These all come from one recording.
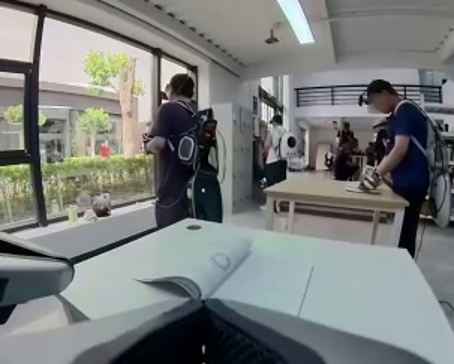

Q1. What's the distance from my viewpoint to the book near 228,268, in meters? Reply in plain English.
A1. 0.47m, roughly.

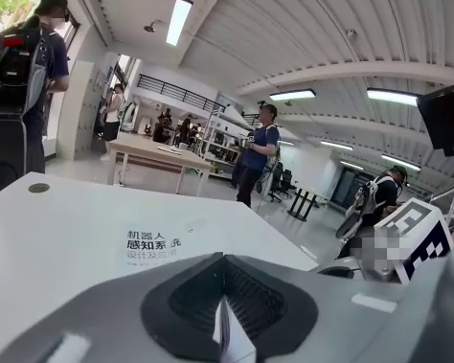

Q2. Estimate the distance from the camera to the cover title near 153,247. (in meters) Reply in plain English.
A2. Around 0.22m.

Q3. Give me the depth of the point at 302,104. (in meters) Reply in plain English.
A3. Estimated at 3.68m.

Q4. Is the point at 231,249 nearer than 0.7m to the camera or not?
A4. Yes

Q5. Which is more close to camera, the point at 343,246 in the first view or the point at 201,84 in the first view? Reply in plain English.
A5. The point at 343,246 in the first view is closest.

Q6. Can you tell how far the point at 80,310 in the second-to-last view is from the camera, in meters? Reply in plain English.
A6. About 0.32m.

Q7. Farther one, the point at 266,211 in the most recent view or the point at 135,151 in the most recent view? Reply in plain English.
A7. the point at 266,211 in the most recent view

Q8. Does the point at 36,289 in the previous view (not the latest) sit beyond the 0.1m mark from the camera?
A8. Yes

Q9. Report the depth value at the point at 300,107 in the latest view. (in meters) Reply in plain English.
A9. Roughly 3.84m.

